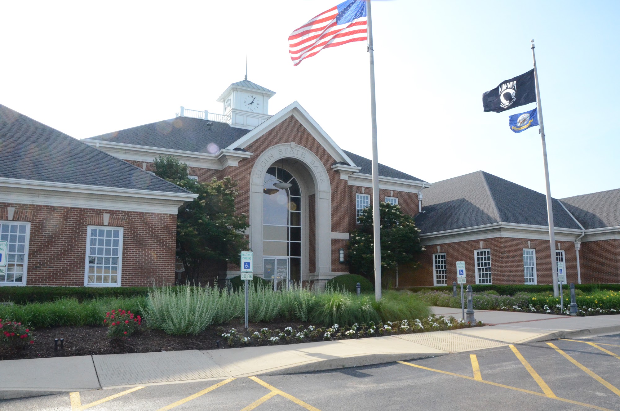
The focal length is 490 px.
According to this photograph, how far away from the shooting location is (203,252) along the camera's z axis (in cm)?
2109

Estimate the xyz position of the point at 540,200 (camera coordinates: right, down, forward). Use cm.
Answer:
(1446, -33, 3070)

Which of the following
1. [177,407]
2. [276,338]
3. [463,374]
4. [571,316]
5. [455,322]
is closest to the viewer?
[177,407]

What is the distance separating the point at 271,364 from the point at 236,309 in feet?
13.4

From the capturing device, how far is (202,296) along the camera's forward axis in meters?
12.0

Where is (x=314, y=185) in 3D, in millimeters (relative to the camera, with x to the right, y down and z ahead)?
(274, -1131, 27953)

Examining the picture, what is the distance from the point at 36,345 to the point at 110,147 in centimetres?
1606

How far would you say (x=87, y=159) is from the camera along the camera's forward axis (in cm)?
1838

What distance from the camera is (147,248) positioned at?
17.8 meters

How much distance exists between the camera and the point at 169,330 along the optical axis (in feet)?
35.5

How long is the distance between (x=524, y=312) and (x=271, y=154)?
14.7 m

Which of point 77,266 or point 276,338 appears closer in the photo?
point 276,338

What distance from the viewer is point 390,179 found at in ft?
104

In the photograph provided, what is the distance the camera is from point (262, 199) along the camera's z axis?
2622cm

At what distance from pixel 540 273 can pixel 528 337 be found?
16.8 m

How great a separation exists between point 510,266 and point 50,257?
21137 mm

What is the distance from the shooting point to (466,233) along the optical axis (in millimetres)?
27219

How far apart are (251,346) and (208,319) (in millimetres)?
1398

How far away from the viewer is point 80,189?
659 inches

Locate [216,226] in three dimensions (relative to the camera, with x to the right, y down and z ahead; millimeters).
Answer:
(-4075, 902, 21297)

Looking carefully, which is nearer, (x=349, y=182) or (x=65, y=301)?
(x=65, y=301)

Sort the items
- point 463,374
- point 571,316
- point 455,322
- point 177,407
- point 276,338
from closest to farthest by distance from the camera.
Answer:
point 177,407 < point 463,374 < point 276,338 < point 455,322 < point 571,316

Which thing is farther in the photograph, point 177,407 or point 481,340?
point 481,340
